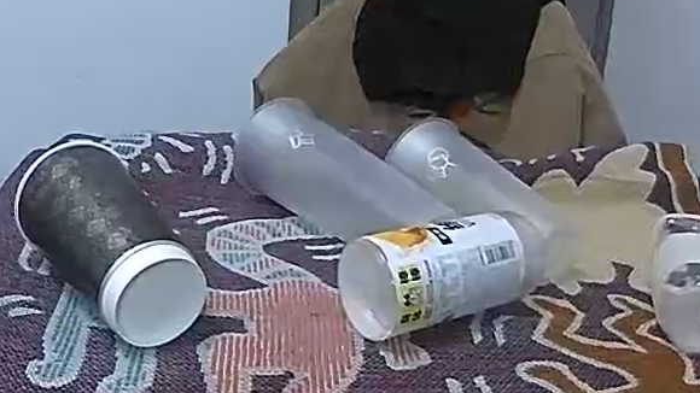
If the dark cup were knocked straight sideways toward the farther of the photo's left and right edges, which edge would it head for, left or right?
right
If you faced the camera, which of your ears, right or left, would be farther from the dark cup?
left
